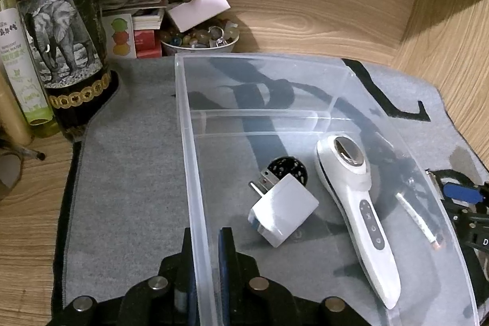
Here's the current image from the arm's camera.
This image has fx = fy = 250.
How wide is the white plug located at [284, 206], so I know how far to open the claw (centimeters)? 4.1
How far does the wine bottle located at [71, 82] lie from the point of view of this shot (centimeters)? 17.1
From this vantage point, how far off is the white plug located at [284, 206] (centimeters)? 14.7
